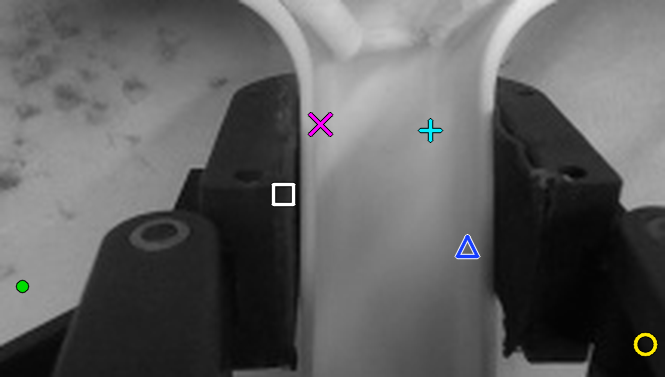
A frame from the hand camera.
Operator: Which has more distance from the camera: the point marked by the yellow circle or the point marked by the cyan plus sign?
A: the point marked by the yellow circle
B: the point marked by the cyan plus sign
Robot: B
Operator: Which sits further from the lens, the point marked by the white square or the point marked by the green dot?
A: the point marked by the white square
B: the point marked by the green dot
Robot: B
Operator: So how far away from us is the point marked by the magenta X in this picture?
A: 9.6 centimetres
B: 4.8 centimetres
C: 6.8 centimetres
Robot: A
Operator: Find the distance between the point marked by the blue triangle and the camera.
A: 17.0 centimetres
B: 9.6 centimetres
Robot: B
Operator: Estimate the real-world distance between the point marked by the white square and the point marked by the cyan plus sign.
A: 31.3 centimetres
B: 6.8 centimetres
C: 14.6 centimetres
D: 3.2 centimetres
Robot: D
